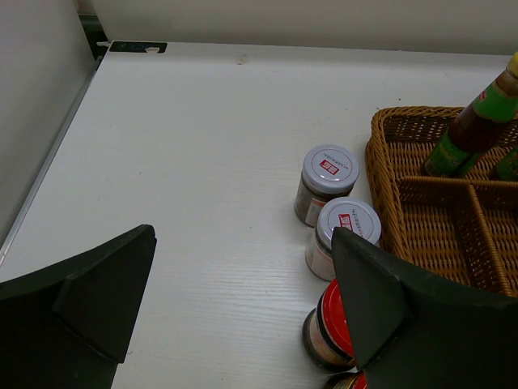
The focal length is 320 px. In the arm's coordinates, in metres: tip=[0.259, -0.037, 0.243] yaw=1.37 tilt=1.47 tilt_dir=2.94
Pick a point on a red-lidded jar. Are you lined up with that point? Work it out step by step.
Red-lidded jar: pixel (326, 339)
Where the gripper would land if lowered straight down: (241, 333)
Error right in the picture ~ 0.064 m
Error up in the picture ~ -0.026 m
Picture right, in the arm's axes = (cos(yaw), sin(yaw)) = (cos(1.37), sin(1.37)) = (0.199, 0.980)
Picture up, in the arm's axes = (-sin(yaw), cos(yaw)) = (-0.980, 0.199)
Move = error right * picture right + error up * picture up = 0.064 * (0.199, 0.980) + (-0.026) * (-0.980, 0.199) = (0.038, 0.058) m
Target = tip + move = (0.259, -0.037) + (0.038, 0.058) = (0.297, 0.021) m
Length of the move = sqrt(0.038**2 + 0.058**2) = 0.069 m
Lined up (within 0.02 m)? 0.069 >= 0.02, so no
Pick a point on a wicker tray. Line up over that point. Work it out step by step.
Wicker tray: pixel (452, 226)
Where the gripper would land if lowered straight down: (241, 333)
Error right in the picture ~ 0.267 m
Error up in the picture ~ 0.127 m
Picture right, in the arm's axes = (cos(yaw), sin(yaw)) = (cos(1.37), sin(1.37)) = (0.199, 0.980)
Picture up, in the arm's axes = (-sin(yaw), cos(yaw)) = (-0.980, 0.199)
Move = error right * picture right + error up * picture up = 0.267 * (0.199, 0.980) + 0.127 * (-0.980, 0.199) = (-0.071, 0.287) m
Target = tip + move = (0.259, -0.037) + (-0.071, 0.287) = (0.188, 0.250) m
Length of the move = sqrt((-0.071)**2 + 0.287**2) = 0.296 m
Already lined up (within 0.02 m)? 0.296 >= 0.02, so no
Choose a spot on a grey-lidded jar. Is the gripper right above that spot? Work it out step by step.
Grey-lidded jar: pixel (329, 174)
Where the gripper would land if lowered straight down: (241, 333)
Error right in the picture ~ 0.091 m
Error up in the picture ~ 0.141 m
Picture right, in the arm's axes = (cos(yaw), sin(yaw)) = (cos(1.37), sin(1.37)) = (0.199, 0.980)
Picture up, in the arm's axes = (-sin(yaw), cos(yaw)) = (-0.980, 0.199)
Move = error right * picture right + error up * picture up = 0.091 * (0.199, 0.980) + 0.141 * (-0.980, 0.199) = (-0.120, 0.117) m
Target = tip + move = (0.259, -0.037) + (-0.120, 0.117) = (0.139, 0.080) m
Length of the move = sqrt((-0.120)**2 + 0.117**2) = 0.168 m
Lined up (within 0.02 m)? 0.168 >= 0.02, so no
